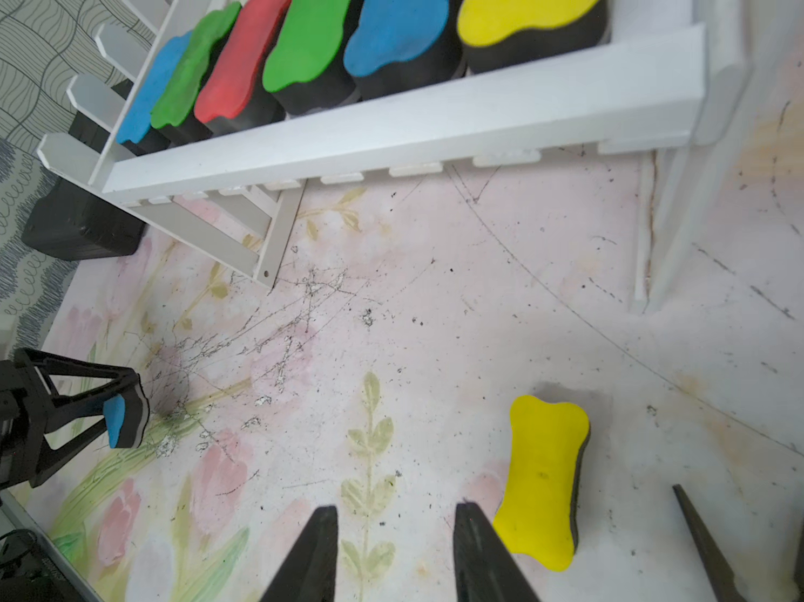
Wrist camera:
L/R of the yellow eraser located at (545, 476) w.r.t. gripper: Right.
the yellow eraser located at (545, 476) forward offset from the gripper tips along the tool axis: 2.4 in.
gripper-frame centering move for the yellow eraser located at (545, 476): Right 2.9 in, then down 2.1 in.
